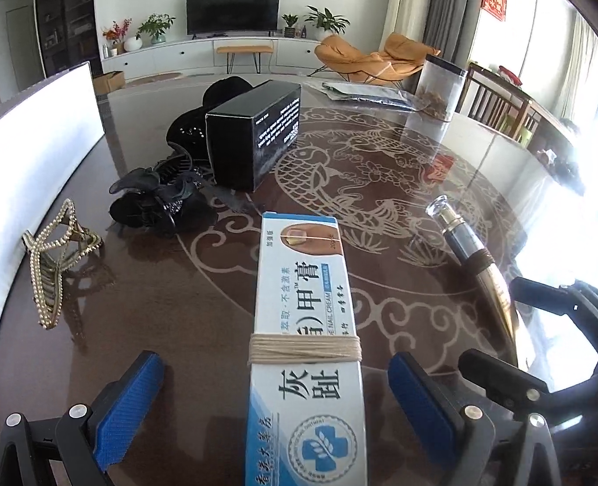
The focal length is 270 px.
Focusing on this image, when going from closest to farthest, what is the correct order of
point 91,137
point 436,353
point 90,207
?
1. point 436,353
2. point 90,207
3. point 91,137

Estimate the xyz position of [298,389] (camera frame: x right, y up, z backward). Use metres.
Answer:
(0.001, -0.050, -0.083)

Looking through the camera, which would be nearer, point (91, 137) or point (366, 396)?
point (366, 396)

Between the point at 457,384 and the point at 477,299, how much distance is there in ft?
0.219

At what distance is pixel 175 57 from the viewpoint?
1974 mm

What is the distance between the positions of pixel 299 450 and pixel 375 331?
0.077 metres

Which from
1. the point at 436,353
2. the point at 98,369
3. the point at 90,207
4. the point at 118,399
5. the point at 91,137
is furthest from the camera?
the point at 91,137

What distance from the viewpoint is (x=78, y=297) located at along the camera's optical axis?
0.379 feet

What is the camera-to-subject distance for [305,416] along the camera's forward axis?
76 mm

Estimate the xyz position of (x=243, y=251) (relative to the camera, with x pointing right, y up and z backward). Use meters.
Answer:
(-0.032, -0.005, -0.153)

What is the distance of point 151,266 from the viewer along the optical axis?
0.137 m

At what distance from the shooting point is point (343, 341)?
3.81 inches

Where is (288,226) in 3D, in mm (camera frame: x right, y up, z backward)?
(-5, 8, -138)

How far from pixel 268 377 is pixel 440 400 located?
61 mm

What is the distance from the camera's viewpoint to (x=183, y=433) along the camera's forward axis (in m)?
0.084

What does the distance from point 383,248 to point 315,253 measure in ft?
0.210

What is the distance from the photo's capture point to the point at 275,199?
18.7 centimetres

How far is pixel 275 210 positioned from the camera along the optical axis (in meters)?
0.179

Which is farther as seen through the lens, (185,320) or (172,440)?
(185,320)

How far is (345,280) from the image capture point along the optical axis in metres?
0.119

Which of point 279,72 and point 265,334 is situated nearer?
point 265,334

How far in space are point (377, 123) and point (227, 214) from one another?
0.260 metres

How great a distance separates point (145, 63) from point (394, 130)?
2832 mm
